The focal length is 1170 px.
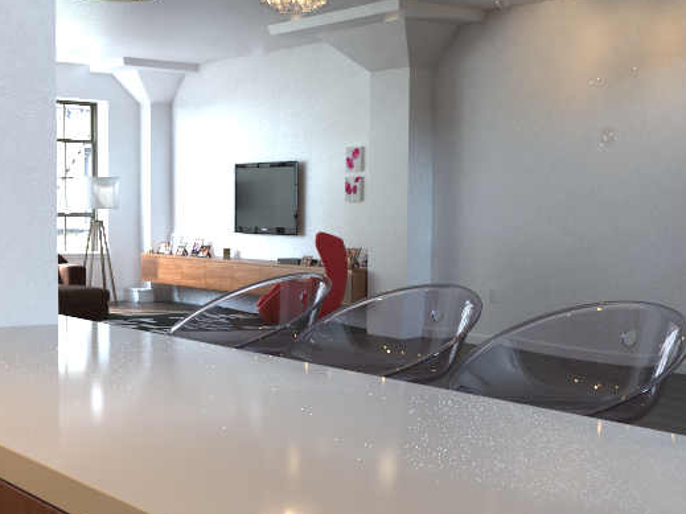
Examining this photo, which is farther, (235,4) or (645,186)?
(235,4)

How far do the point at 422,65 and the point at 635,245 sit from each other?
2.92 meters

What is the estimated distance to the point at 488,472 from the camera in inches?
61.0

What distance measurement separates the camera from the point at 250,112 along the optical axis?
13.7 meters

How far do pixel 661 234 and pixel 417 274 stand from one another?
276 cm

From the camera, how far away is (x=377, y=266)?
37.2 feet

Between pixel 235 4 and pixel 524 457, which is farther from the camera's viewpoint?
pixel 235 4

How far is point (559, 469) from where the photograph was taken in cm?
157

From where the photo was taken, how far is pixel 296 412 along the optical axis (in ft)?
6.56

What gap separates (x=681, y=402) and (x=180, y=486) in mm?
6494

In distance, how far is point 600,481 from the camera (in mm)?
1500

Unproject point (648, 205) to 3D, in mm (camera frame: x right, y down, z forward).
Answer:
(2374, -400, 9069)

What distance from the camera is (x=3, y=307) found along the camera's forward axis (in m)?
3.39

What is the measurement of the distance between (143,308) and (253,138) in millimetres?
2451

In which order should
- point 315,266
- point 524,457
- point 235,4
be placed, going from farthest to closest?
1. point 315,266
2. point 235,4
3. point 524,457

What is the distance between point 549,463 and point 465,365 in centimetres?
94

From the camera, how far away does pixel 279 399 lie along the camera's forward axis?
2135mm

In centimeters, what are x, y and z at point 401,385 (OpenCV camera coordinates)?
(12, 26, 233)

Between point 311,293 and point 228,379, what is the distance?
3.80 ft

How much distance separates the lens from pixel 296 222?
12876mm

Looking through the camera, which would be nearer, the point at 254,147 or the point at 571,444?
the point at 571,444

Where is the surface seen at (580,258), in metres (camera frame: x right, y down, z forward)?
(1.97, 0.01, 9.64)

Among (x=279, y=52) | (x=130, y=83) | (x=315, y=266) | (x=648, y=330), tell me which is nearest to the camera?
(x=648, y=330)
